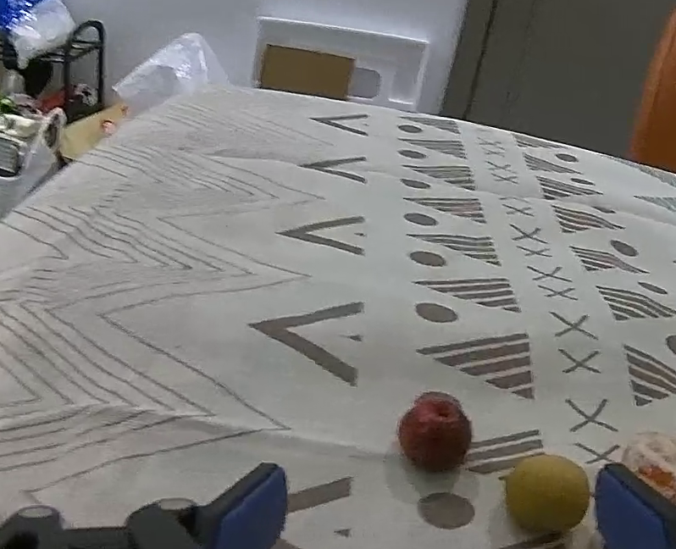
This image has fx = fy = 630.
### What is the distance between the camera and the surface at [526, 358]?
A) 25.4 cm
B) 38.4 cm
A)

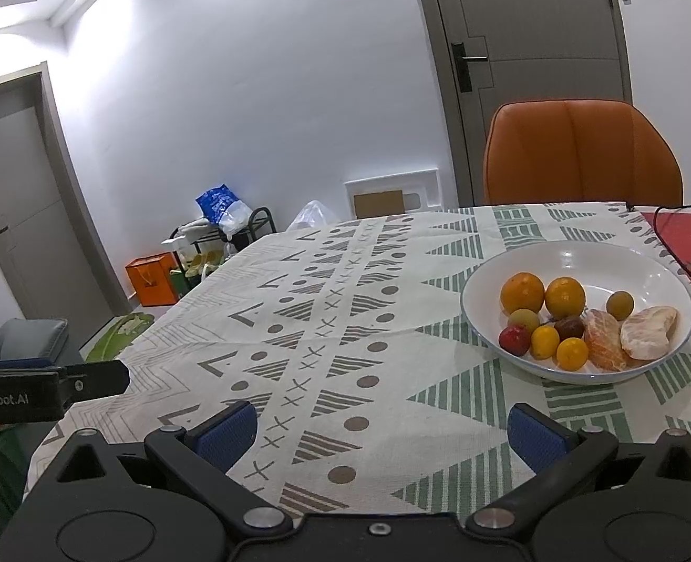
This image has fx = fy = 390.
### What is the distance between the camera and the surface at [408, 18]?
A) 215.5 cm
B) 99.6 cm
C) 146.5 cm
D) 316.9 cm
C)

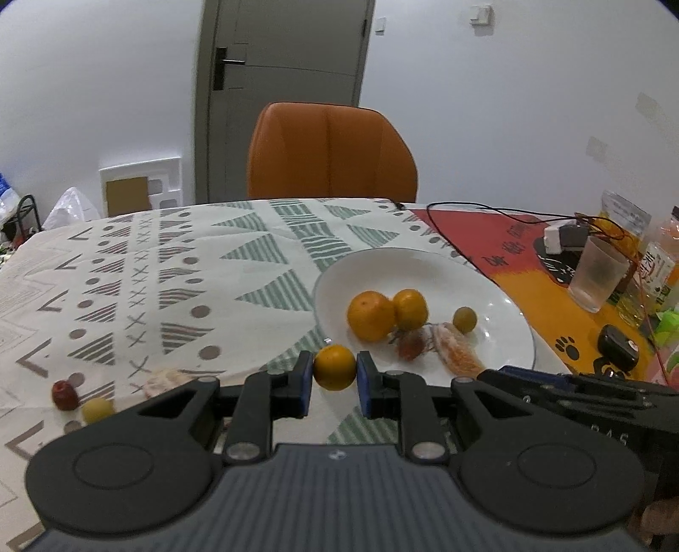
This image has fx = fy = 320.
### What is the distance between the camera and the surface at [377, 137]?
A) 20.7 cm
B) 40.7 cm
C) 80.0 cm
C)

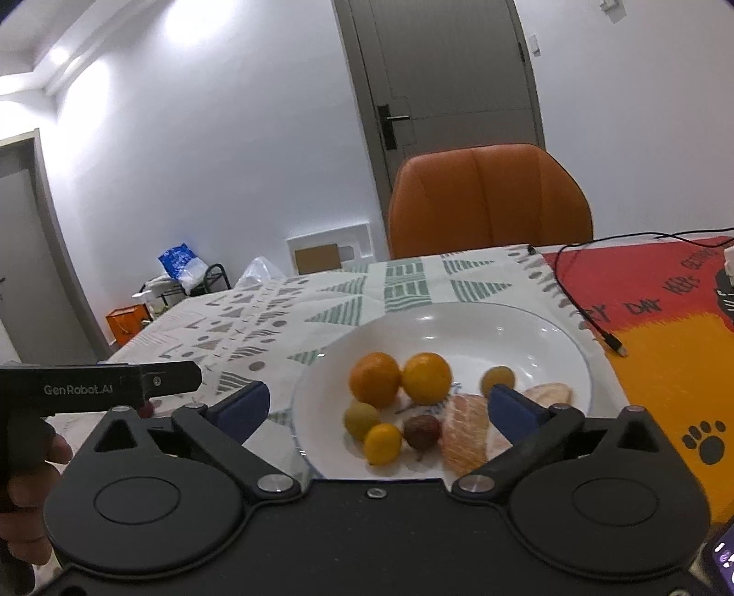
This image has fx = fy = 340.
### What is the distance between the camera and the surface at [138, 145]?
A) 163.4 cm
B) 357.4 cm
C) 241.7 cm
A)

